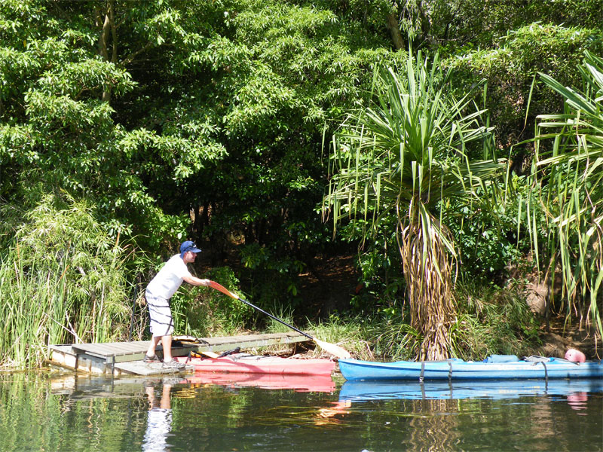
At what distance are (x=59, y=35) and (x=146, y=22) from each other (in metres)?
1.40

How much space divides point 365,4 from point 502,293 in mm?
5972

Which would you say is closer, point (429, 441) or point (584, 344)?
point (429, 441)

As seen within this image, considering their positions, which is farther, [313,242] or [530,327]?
[313,242]

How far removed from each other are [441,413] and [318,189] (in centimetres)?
649

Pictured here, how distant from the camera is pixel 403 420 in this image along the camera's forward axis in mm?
5441

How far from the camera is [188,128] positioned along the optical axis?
10195 mm

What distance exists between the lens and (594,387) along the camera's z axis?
7066mm

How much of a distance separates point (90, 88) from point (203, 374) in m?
4.82

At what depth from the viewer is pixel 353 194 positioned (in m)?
8.75

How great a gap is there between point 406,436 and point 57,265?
612cm

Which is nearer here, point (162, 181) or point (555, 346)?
point (555, 346)

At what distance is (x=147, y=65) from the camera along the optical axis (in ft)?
38.0

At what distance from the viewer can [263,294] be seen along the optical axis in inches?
473

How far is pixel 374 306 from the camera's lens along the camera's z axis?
1104cm

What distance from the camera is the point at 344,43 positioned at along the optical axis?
1090cm

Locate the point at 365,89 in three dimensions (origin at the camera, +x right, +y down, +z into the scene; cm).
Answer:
(110, -233, 1053)

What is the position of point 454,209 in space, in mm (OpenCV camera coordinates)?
(2334, -247, 9391)

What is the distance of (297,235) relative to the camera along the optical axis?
39.4 ft

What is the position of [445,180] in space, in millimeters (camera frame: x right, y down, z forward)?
(1907, -603, 8156)

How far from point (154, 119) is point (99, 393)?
211 inches

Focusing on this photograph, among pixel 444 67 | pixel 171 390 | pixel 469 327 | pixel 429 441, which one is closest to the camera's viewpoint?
pixel 429 441

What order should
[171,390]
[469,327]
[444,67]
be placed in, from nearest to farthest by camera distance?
[171,390] → [469,327] → [444,67]
